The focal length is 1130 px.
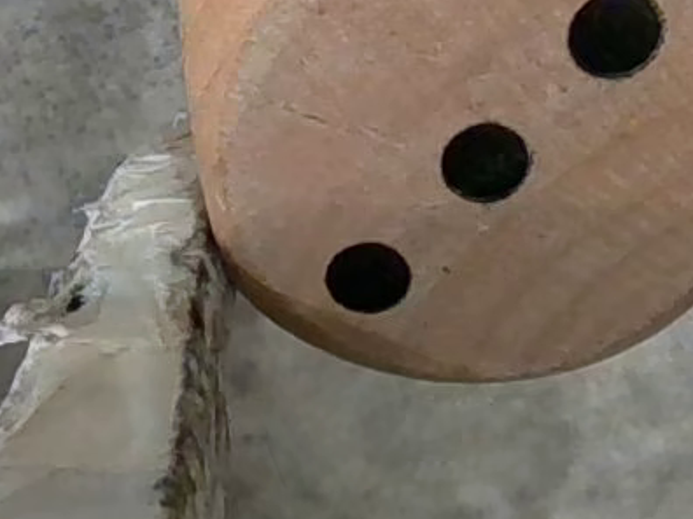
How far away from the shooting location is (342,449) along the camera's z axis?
0.58 meters

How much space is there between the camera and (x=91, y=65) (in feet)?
1.80

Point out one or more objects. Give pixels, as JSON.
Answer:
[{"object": "tan die", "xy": [475, 67]}]

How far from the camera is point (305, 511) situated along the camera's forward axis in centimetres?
58.7

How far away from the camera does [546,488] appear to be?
571 millimetres

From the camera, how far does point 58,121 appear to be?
557 millimetres

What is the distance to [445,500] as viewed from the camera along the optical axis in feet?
1.90

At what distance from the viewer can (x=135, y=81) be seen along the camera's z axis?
549mm

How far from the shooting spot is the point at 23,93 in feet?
1.82

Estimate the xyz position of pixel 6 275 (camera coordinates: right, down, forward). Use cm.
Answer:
(-17.2, 0.8, 57.6)
